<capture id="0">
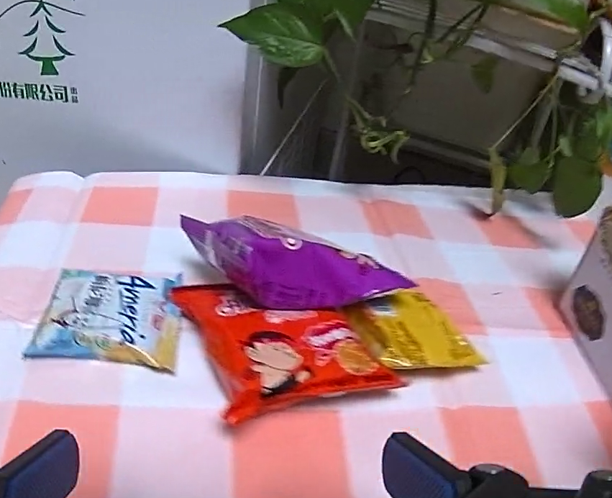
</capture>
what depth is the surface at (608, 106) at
15 inches
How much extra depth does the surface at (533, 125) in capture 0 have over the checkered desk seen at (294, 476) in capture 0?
15 inches
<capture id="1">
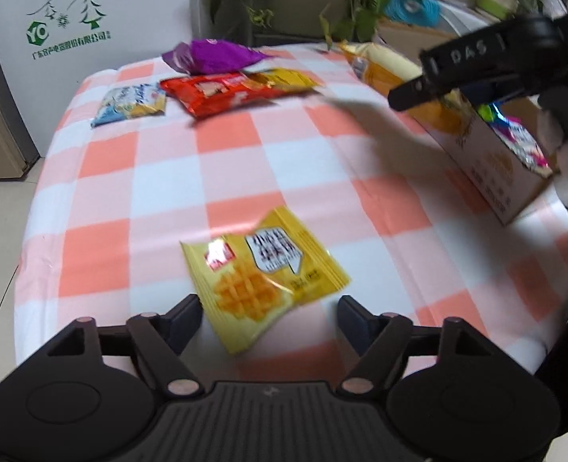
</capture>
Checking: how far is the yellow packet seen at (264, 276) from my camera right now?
6 inches
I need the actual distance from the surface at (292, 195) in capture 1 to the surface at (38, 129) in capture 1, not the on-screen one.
29 inches
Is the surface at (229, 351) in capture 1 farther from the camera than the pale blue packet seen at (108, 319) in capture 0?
no
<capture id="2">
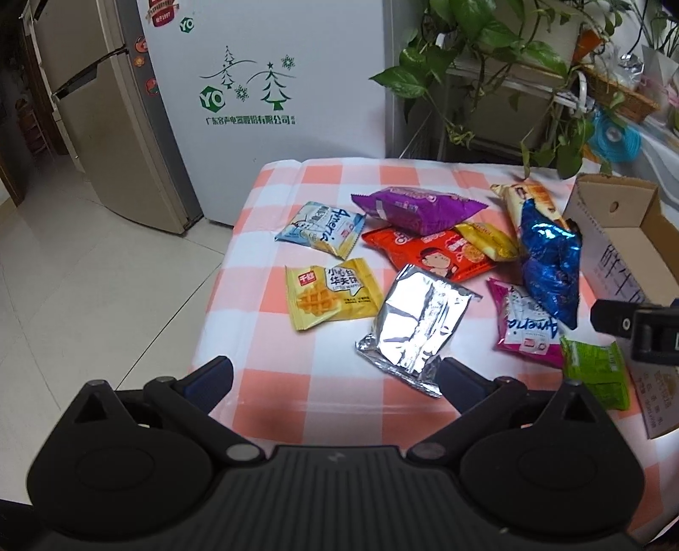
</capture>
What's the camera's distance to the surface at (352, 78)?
15 inches
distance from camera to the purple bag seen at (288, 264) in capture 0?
10 inches
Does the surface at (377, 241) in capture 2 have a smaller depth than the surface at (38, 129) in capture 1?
yes
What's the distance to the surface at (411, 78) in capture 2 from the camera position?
12 inches
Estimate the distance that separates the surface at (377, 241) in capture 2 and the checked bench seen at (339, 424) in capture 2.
7 inches
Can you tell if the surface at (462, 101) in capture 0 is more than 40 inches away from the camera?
no
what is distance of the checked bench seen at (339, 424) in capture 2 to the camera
8 inches
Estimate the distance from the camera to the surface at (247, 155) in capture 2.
23 inches
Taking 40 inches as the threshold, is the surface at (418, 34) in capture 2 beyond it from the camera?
no
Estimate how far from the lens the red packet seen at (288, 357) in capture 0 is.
10 inches
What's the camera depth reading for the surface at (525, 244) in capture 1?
8 inches
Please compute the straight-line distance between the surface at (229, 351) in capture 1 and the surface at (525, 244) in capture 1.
11 inches
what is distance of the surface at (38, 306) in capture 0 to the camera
11 inches
